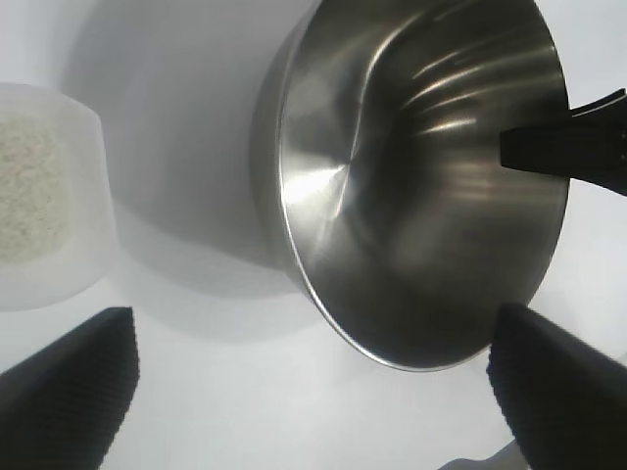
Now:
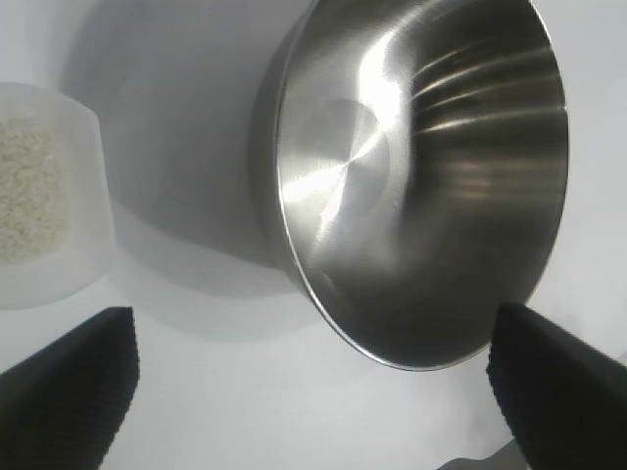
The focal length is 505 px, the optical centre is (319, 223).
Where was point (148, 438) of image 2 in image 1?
[148, 439]
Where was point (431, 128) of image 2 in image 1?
[432, 129]
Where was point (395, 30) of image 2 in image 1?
[397, 31]
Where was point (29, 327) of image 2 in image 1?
[30, 328]
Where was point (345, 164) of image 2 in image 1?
[346, 165]
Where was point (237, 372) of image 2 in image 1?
[238, 373]
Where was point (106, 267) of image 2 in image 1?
[107, 268]
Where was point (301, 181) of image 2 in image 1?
[302, 182]
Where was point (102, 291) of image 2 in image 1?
[103, 291]
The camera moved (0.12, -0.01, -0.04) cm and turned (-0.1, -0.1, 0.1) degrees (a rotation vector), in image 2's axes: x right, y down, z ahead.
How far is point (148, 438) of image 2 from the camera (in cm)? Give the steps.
In image 1: (148, 439)
Lens distortion: small
Corrected for the turn = (148, 439) rotated by (0.1, 0.1, -0.1) degrees = (149, 438)
Parallax in x = 149 - 148 = 1 px, too small to triangulate
Depth by eye ≈ 27.9 cm
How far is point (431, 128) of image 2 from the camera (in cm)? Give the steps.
In image 1: (432, 129)
Lens distortion: small
Corrected for the turn = (432, 129) rotated by (0.1, 0.1, -0.1) degrees = (433, 128)
Parallax in x = 433 - 431 = 2 px, too small to triangulate
Depth by eye ≈ 31.5 cm
